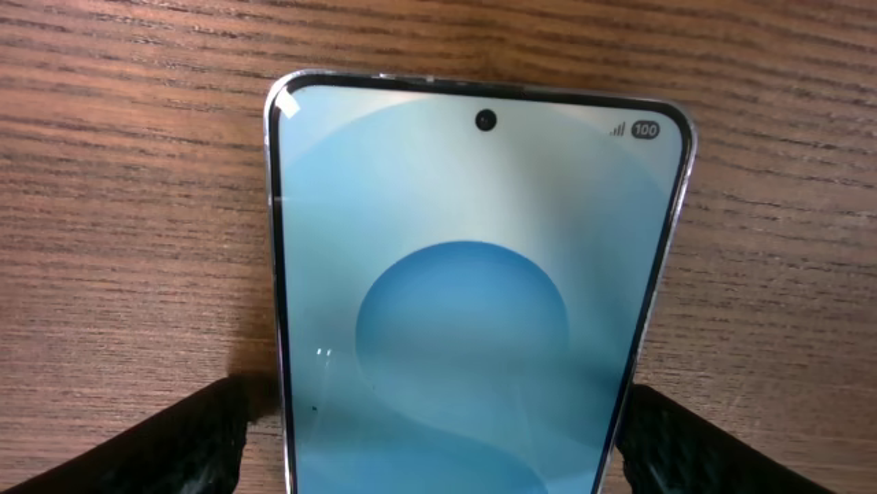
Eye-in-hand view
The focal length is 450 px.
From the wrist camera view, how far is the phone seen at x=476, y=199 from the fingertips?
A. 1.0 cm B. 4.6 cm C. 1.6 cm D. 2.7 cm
B

